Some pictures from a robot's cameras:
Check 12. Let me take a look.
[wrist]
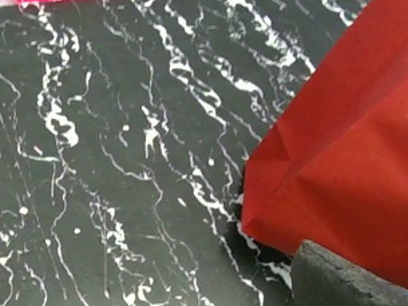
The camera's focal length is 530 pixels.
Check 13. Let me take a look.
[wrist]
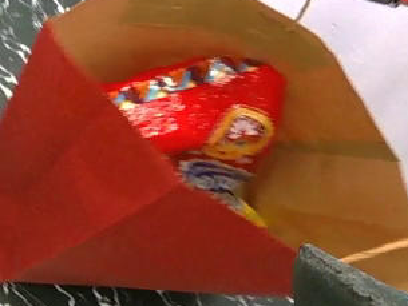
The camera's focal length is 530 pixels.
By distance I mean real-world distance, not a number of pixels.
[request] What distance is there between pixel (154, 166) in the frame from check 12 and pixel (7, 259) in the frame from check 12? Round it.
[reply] approx 0.16 meters
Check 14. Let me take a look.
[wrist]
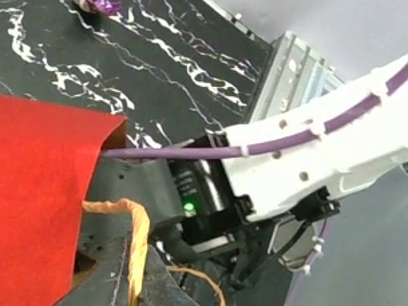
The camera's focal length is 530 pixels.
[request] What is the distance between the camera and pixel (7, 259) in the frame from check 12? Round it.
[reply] 0.40 meters from the camera.
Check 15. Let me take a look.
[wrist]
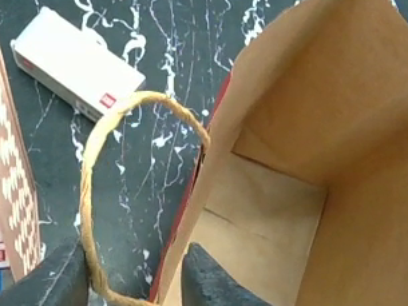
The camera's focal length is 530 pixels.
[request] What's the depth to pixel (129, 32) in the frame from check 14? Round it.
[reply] Close to 0.64 meters.
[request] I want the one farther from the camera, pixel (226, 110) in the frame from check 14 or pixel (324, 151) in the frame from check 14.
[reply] Pixel (226, 110) in the frame from check 14 lies farther out.
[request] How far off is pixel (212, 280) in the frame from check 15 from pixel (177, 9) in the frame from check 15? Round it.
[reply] I get 0.48 meters.
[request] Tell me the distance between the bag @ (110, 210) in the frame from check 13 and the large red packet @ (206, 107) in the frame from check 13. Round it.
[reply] I'd say 0.12 meters.
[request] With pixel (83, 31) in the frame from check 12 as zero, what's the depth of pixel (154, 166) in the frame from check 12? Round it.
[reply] -0.08 meters.
